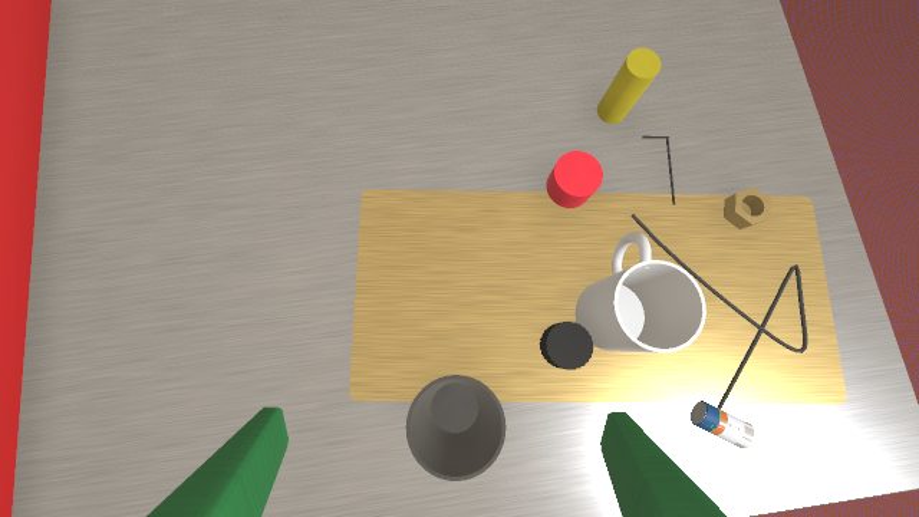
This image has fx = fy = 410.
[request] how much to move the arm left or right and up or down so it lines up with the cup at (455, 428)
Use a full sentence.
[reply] For the TCP to aim directly at the cup at (455, 428), the required in-plane correction is 0.3 centimetres to the right and 23.8 centimetres down.
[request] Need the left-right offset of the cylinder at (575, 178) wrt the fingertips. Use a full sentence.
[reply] The arm's lateral step to align the jaws with the cylinder at (575, 178) is 13.0 centimetres to the right.
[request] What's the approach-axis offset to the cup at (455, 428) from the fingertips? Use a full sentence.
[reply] For the fingertips to be even with the cup at (455, 428), the arm must advance 20.4 centimetres.
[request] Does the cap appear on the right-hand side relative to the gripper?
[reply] Yep
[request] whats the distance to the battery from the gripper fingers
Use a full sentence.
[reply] Distance from the claw tips to the battery is estimated at 39.4 centimetres.
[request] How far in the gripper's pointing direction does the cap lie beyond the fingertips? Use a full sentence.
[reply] In the gripper's forward direction, the gap from the tips to the cap measures 23.5 centimetres.
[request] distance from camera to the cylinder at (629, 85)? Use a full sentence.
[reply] From the viewpoint of this photo, the cylinder at (629, 85) is 42.8 centimetres away.
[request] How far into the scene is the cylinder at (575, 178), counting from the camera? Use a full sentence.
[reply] The cylinder at (575, 178) has a depth from the camera of 44.0 centimetres.
